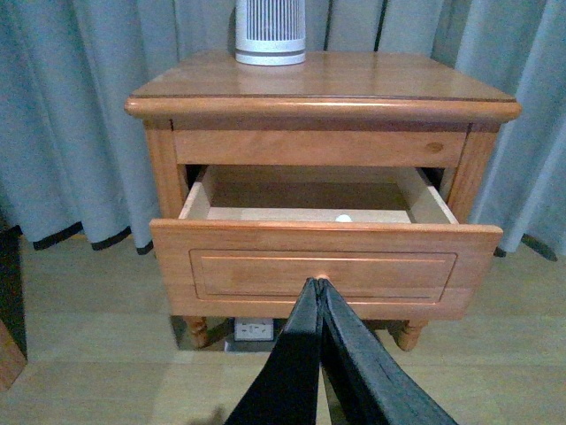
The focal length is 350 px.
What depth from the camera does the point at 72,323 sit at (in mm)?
739

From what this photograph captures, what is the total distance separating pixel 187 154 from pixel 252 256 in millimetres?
169

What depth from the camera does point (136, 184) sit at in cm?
78.1

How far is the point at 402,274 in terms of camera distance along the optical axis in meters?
0.397

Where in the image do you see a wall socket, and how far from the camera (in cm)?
[254, 329], 69.6 cm

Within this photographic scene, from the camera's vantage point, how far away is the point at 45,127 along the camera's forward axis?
2.608 feet

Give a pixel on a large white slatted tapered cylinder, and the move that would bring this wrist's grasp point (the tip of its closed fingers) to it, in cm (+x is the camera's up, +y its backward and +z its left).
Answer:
(270,31), offset (32.4, -47.0, 2.9)

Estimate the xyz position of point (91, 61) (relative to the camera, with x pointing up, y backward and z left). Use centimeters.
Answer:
(30.8, -69.0, 37.7)

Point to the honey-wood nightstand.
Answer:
(354, 89)

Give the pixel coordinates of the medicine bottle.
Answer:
(343, 218)

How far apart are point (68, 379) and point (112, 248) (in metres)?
0.387

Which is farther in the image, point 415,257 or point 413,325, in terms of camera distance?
point 413,325

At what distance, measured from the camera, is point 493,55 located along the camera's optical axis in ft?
2.269

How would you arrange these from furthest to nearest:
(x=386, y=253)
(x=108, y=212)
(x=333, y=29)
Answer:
(x=108, y=212) → (x=333, y=29) → (x=386, y=253)

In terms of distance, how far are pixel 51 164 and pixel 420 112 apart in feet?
2.756

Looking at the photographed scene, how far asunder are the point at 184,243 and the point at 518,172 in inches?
32.13

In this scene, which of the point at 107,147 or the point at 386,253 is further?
the point at 107,147

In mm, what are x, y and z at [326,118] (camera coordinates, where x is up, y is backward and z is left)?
(119, -422, -53)

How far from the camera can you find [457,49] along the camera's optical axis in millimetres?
665

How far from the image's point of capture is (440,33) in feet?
2.324

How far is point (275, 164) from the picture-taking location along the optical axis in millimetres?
462
